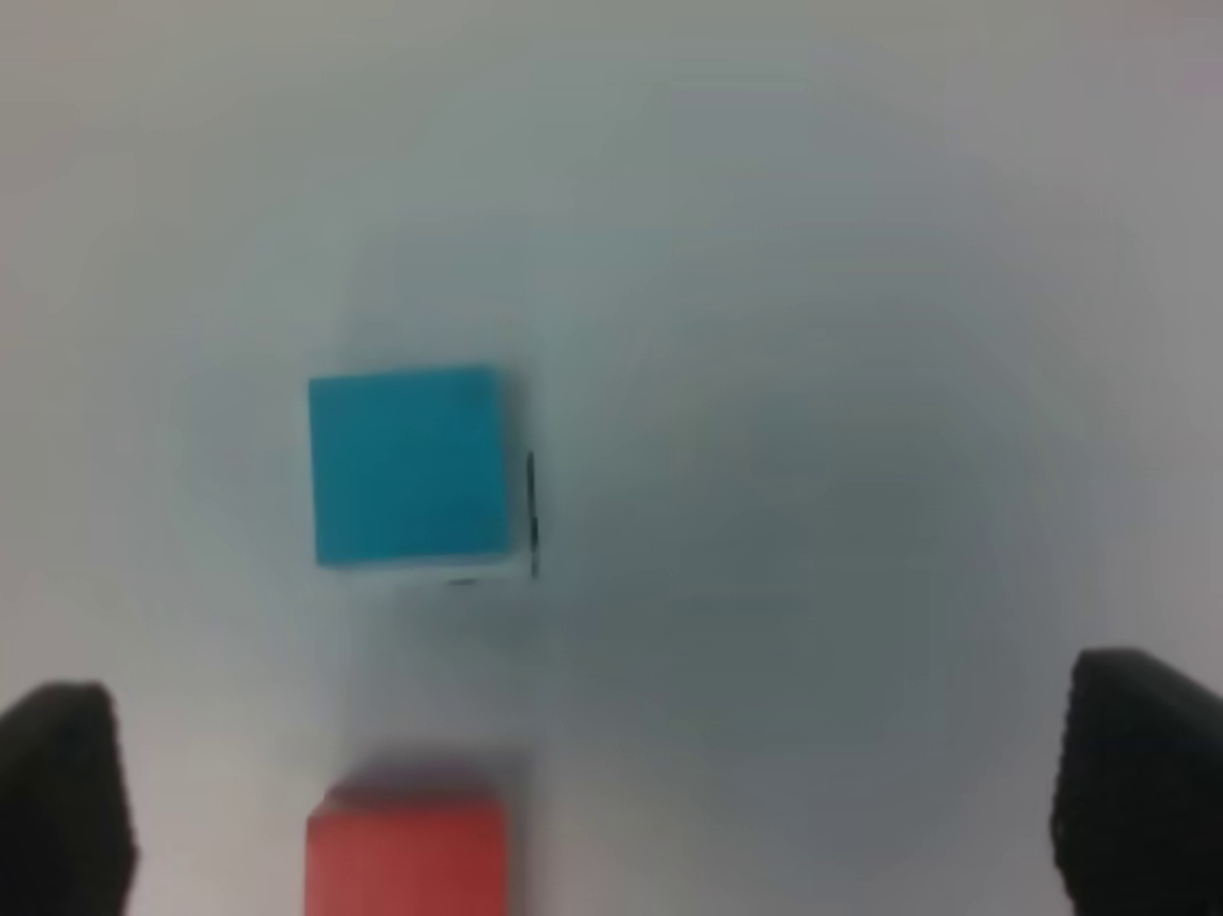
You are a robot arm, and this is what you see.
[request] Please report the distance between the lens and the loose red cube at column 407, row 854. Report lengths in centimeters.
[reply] approx. 25.7 cm
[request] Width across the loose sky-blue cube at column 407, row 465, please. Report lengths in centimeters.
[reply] approx. 4.1 cm
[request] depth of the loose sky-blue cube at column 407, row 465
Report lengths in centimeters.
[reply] approx. 27.1 cm
